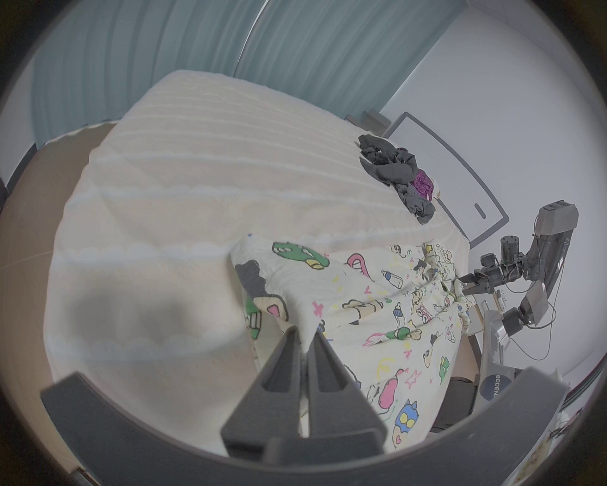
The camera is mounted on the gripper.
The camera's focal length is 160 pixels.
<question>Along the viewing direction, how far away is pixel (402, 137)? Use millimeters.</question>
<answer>1389</answer>
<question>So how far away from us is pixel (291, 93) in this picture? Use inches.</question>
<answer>41.8</answer>
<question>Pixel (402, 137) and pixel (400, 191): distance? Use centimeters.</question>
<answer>144.0</answer>
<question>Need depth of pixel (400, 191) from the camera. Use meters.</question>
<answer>0.539</answer>
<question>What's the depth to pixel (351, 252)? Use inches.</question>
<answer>8.3</answer>
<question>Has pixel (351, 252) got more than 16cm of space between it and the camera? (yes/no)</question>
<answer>Yes.</answer>
